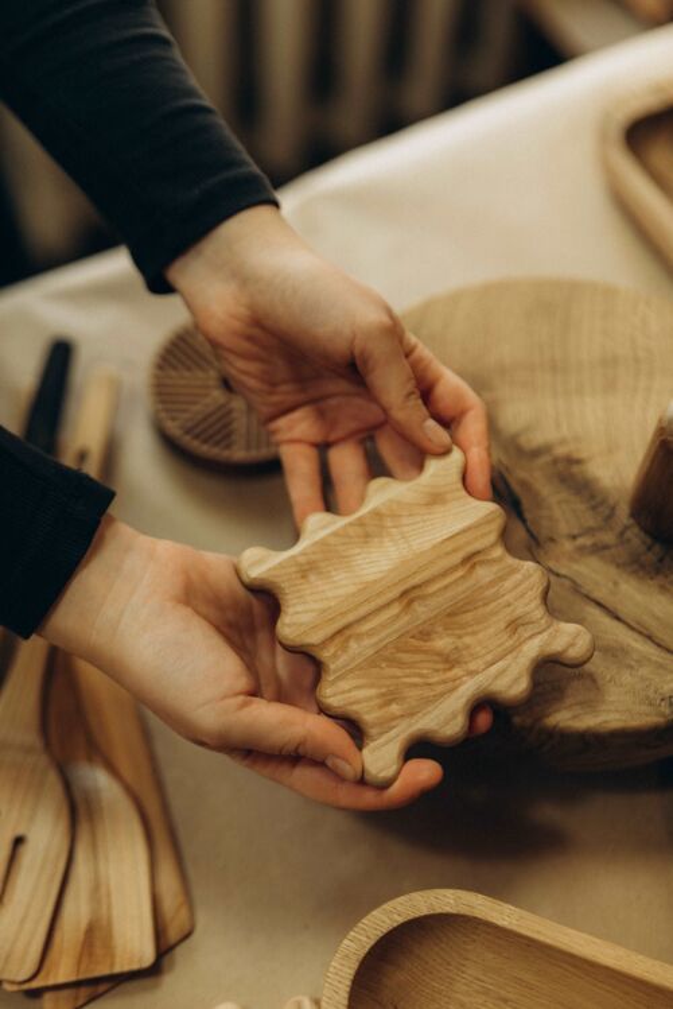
Prompt: Depth to the scalloped wooden coaster at pixel column 413, row 612, please. Use centimetres. Just the number.
Response: 58

